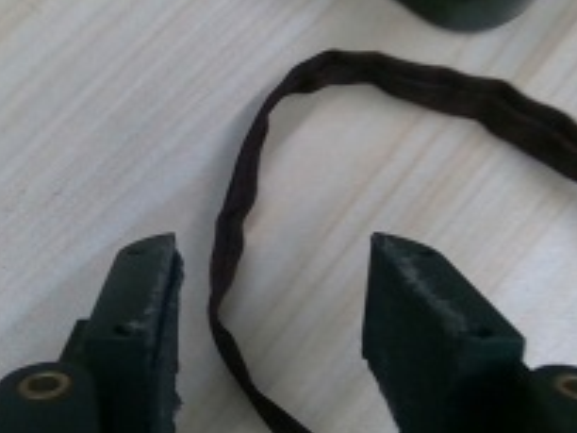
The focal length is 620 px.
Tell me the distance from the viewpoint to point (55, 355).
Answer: 134mm.
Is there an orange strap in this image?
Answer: No.
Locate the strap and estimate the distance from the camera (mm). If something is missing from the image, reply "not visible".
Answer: (227, 239), 141mm
